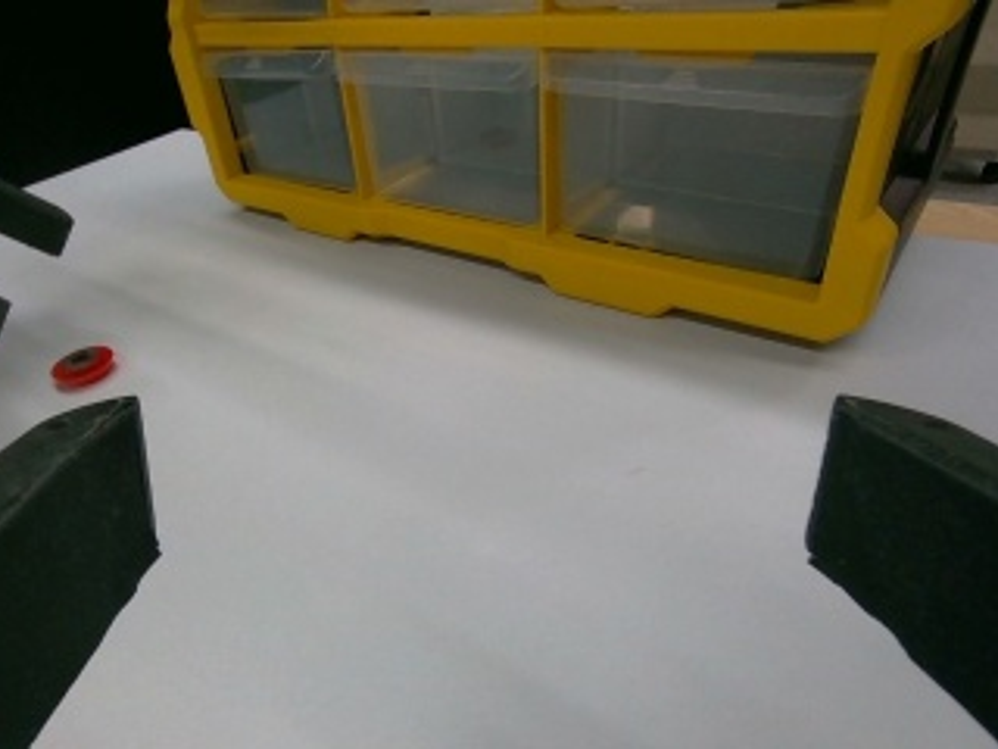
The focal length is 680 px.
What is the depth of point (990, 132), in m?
1.251
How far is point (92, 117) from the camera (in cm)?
108.4
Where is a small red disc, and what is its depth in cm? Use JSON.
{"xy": [85, 366], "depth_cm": 31.6}
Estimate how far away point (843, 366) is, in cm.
25.3
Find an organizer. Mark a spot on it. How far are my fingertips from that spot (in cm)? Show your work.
Where the fingertips would meet: pixel (470, 413), depth ≈ 11.2 cm
Organizer: pixel (672, 151), depth ≈ 27.0 cm
Forward = object depth - fingertip depth = 27.0 - 11.2 = 15.8 cm
Right of the fingertips ≈ 9.3 cm
Down from the fingertips ≈ -9.5 cm
Straight-line distance = sqrt(forward^2 + right^2 + down^2) = sqrt(15.8^2 + 9.3^2 + (-9.5)^2) = 20.6 cm
